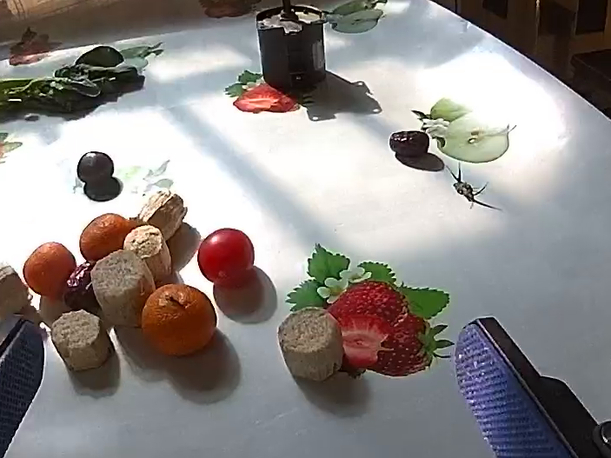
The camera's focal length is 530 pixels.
Which way the dark cup @ x=292, y=48 moves to reach the dark plum @ x=94, y=167, left or right in the image: left.
In the photo, the dark plum @ x=94, y=167 appears, relative to the red tomato @ x=227, y=256, more to the left.
the dark cup @ x=292, y=48 is the destination; in depth from the camera, the red tomato @ x=227, y=256 goes farther
The way the dark cup @ x=292, y=48 must go, vertically in the frame, to land at the dark plum @ x=94, y=167 is down.
In image terms, the vertical direction the dark cup @ x=292, y=48 must move to reach the red tomato @ x=227, y=256 is down.
